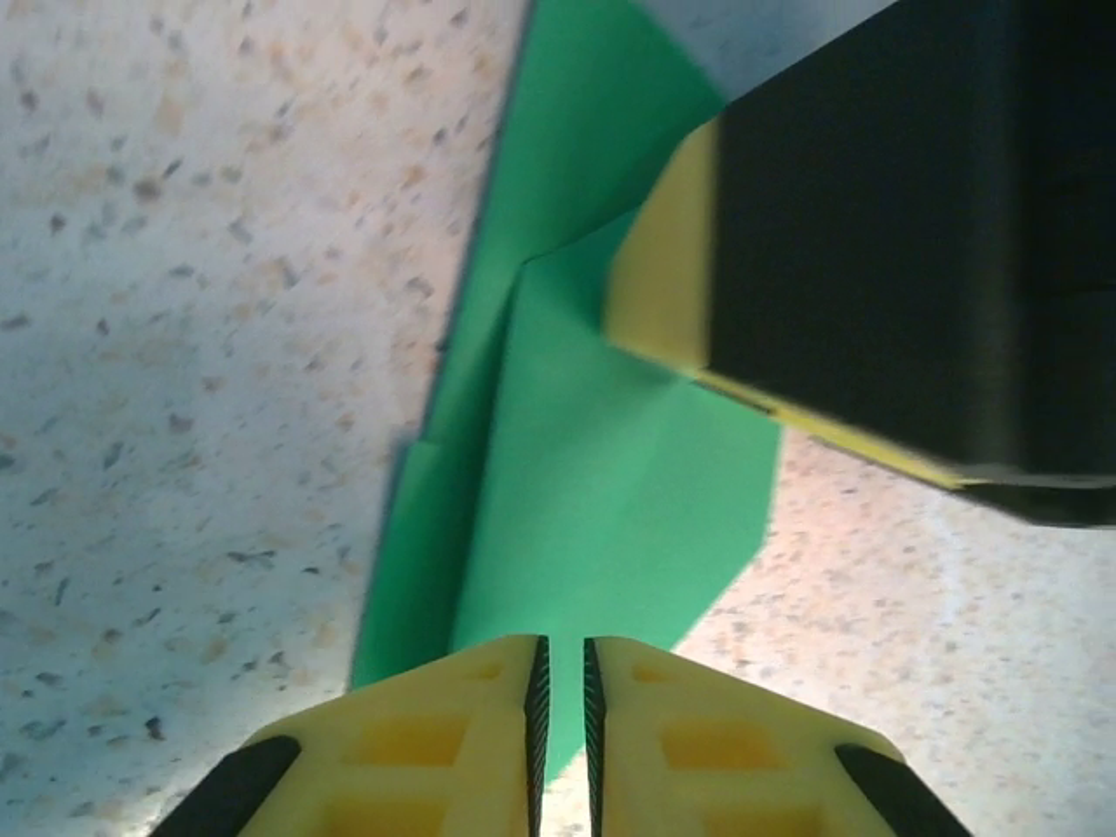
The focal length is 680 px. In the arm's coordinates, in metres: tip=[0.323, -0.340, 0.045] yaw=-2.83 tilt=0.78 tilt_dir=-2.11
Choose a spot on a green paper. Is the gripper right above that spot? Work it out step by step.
Green paper: pixel (625, 492)
Spot straight below the gripper: (454, 612)
Gap right in the image ≈ 0.037 m
Gap up in the image ≈ 0.020 m
Image right, in the arm's axes = (cos(yaw), sin(yaw)) = (cos(-2.83), sin(-2.83)) = (-0.952, -0.307)
Image up, in the arm's axes = (-sin(yaw), cos(yaw)) = (0.307, -0.952)
Move = gap right × image right + gap up × image up = 0.037 × (-0.952, -0.307) + 0.020 × (0.307, -0.952) = (-0.029, -0.030) m
New position = tip + move = (0.323, -0.340) + (-0.029, -0.030) = (0.294, -0.370) m
Length of the move = √((-0.029)² + (-0.030)²) = 0.042 m
Lined up (within 0.02 m)? 0.042 ≥ 0.02, so no
